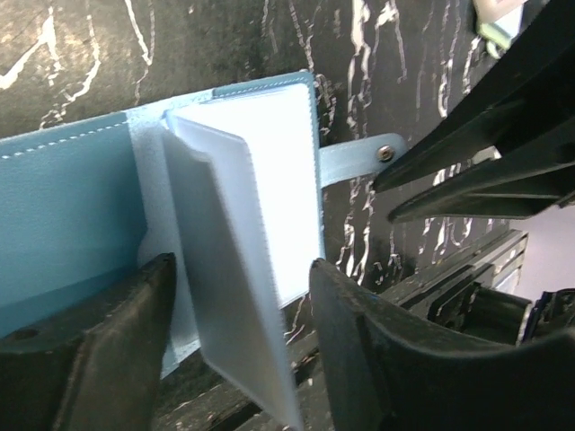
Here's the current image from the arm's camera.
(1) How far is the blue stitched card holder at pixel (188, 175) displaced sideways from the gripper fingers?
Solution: 17 millimetres left
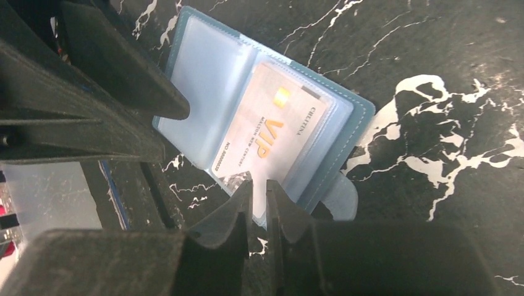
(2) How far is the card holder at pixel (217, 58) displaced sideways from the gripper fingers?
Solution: 28 millimetres left
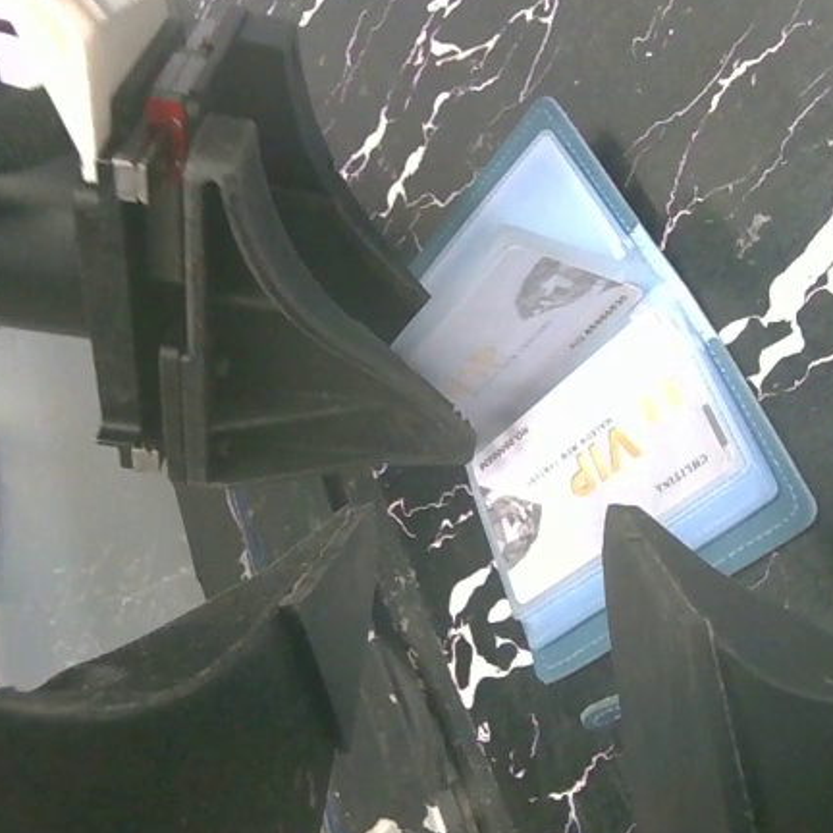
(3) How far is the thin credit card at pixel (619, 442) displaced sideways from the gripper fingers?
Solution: 38 millimetres right
